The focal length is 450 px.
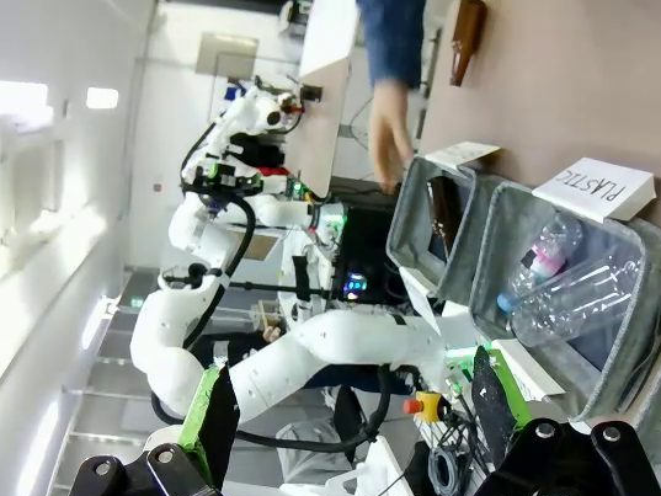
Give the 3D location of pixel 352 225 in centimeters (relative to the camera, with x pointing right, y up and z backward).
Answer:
(9.6, 9.7, -193.7)

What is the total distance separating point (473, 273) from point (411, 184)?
10.57 inches

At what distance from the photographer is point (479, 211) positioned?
0.624 m

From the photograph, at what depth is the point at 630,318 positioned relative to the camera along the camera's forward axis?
1.146 feet

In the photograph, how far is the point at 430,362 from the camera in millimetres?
887

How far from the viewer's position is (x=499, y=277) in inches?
24.00

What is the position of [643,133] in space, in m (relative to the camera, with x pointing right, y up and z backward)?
(0.359, 0.136, -0.417)

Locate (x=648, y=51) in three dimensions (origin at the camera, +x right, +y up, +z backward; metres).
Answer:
(0.372, 0.236, -0.395)

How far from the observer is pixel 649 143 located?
408mm

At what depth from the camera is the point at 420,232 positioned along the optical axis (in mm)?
857

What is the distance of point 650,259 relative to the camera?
1.100ft

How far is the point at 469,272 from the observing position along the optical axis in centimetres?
63.7

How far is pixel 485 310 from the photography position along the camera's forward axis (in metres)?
0.622

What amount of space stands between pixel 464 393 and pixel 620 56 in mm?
683
